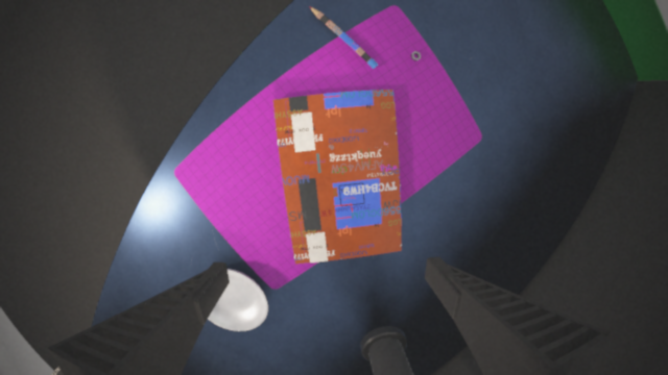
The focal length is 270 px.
closer to camera (the bowl at (x=240, y=304) vs the pencil at (x=344, y=38))	the pencil
depth of point (x=134, y=24)	930 millimetres
nearer to lens (point (x=115, y=185) / the book at (x=340, y=174))	the book at (x=340, y=174)
which nearer point (x=233, y=102) vs point (x=540, y=196)	point (x=233, y=102)
the pencil at (x=344, y=38) to the bowl at (x=240, y=304) straight line	452 millimetres
point (x=54, y=102) rearward offset from point (x=618, y=241)	626 millimetres
